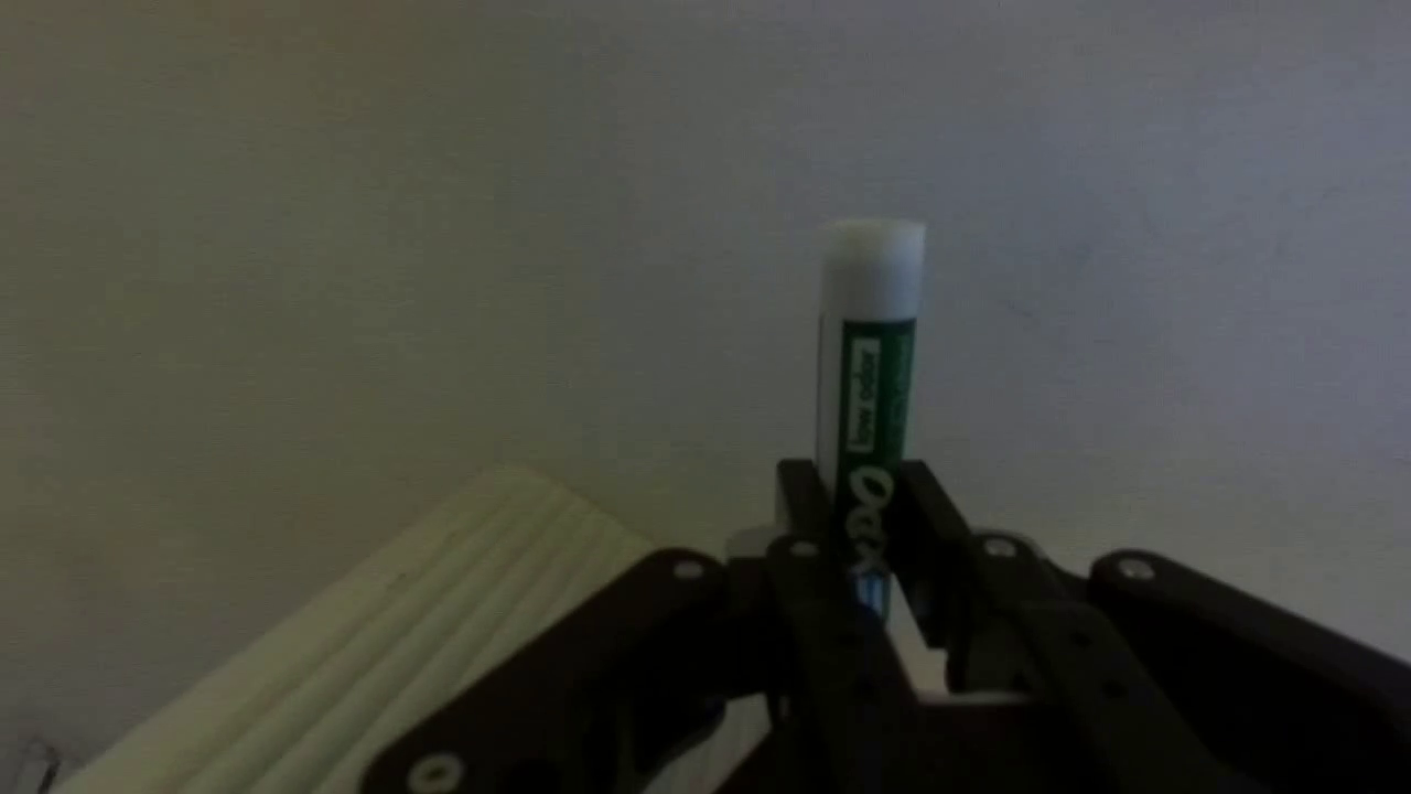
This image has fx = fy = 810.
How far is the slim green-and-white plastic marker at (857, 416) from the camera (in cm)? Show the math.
Physical size ≈ 1.7 cm
Endpoints: (819, 413), (906, 420)
Size in the image = √((906 − 819)² + (420 − 413)²) = 87 px
Depth = focal length × physical size / size in the image = 810 × 1.7 / 87 = 15.8 cm
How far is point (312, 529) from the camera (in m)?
0.257
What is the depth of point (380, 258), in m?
0.230
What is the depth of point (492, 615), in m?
0.172
